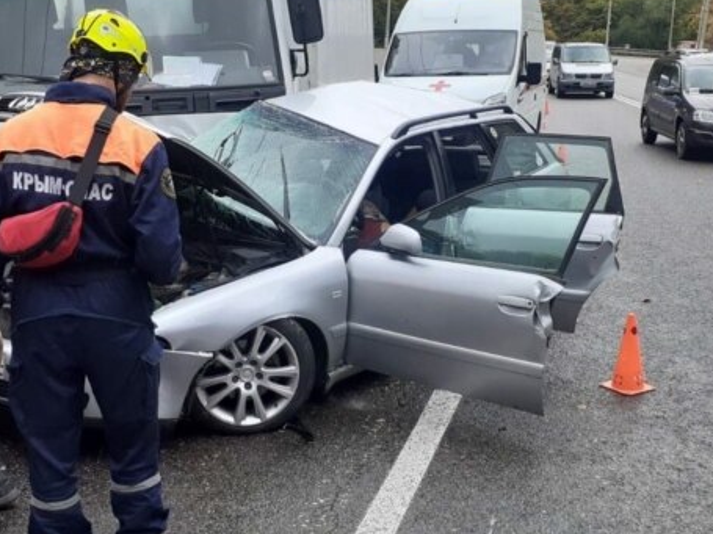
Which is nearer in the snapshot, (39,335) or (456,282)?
(39,335)

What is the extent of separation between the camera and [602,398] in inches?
193

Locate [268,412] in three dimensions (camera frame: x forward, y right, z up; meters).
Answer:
(4.27, -0.41, -0.69)

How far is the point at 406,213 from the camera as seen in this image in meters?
5.62

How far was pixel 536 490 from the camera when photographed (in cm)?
388

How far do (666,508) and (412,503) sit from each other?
1.04 metres

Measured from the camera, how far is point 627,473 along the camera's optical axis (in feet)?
13.3

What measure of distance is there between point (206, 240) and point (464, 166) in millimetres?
1844

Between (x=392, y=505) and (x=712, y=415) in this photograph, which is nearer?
(x=392, y=505)

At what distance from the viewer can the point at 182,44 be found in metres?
6.30

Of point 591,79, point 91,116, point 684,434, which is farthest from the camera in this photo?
point 591,79

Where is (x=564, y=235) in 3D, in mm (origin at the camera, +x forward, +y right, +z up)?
(4372, 992, 150)

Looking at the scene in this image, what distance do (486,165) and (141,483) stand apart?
346cm

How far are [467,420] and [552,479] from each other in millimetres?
650

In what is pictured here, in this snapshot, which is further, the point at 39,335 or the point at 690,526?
the point at 690,526

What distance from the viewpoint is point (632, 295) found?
6.87 metres

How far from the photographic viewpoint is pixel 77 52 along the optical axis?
2772 mm

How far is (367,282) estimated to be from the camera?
4.44 meters

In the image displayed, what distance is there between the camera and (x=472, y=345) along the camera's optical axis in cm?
415

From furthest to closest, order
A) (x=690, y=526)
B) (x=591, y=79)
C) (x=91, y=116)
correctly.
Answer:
(x=591, y=79)
(x=690, y=526)
(x=91, y=116)

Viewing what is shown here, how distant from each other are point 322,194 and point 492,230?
94 cm

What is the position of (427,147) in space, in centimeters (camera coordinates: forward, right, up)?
(529, 41, 69)

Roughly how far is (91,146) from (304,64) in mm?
4302
